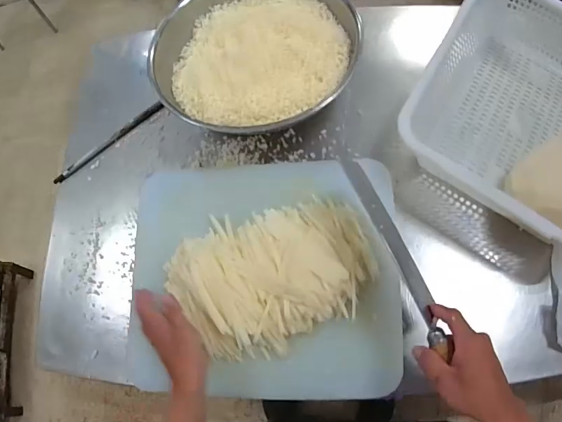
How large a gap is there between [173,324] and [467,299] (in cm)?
40.4

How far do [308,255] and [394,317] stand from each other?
14.4 cm

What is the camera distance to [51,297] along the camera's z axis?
0.679m

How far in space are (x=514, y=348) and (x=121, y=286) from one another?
24.24 inches

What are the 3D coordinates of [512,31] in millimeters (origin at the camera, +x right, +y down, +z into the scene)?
(464, -345, 703)

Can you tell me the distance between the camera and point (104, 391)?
1.428 m

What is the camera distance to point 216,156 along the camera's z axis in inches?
27.94

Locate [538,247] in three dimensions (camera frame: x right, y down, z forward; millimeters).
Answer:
(400, 60, 577)

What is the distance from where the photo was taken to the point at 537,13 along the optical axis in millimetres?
639

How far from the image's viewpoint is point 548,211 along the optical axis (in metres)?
0.468

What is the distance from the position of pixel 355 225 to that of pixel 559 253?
13.13 inches

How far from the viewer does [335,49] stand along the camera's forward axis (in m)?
0.649

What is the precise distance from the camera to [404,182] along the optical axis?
651 mm

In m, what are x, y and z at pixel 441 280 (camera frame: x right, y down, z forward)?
(0.231, 0.101, 0.582)

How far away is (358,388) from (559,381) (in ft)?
3.902

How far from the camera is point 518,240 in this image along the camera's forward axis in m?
0.587

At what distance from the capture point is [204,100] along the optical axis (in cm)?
64.1

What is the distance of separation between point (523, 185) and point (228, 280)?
1.394 ft
